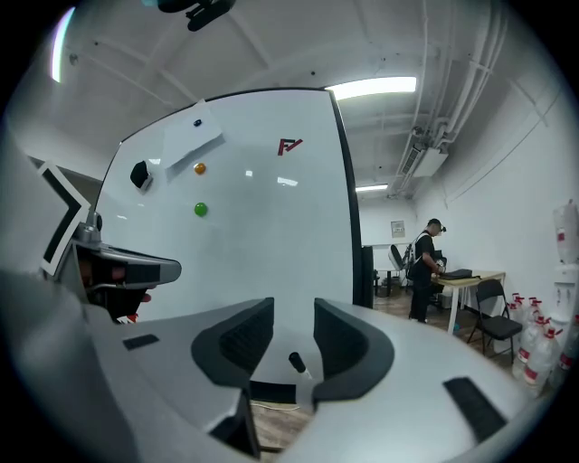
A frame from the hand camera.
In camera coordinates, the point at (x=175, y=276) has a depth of 145 millimeters.
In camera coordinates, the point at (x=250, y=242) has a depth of 266 millimeters.
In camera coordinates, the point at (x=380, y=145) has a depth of 2495 millimeters.
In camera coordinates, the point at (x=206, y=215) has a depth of 279 millimeters.
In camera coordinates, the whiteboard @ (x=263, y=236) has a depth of 268 millimeters.
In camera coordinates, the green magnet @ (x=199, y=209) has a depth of 273 millimeters.
